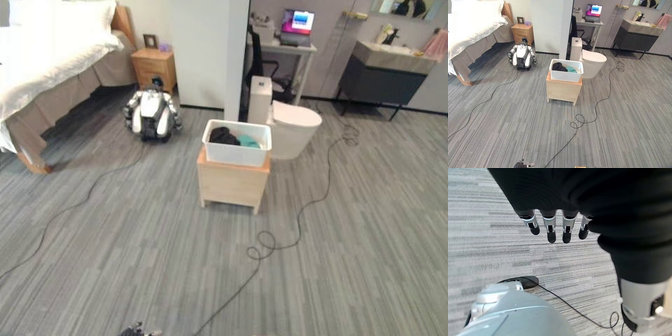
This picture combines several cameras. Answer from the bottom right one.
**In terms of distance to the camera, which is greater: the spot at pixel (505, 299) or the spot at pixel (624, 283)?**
That's the spot at pixel (505, 299).

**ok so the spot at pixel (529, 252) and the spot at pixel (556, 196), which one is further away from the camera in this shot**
The spot at pixel (529, 252) lies farther out.

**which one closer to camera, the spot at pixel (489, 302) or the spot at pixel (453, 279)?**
The spot at pixel (489, 302) is nearer the lens.

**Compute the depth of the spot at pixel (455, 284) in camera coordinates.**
About 44.7 centimetres from the camera.

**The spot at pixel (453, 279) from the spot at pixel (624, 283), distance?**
I get 62.1 centimetres.

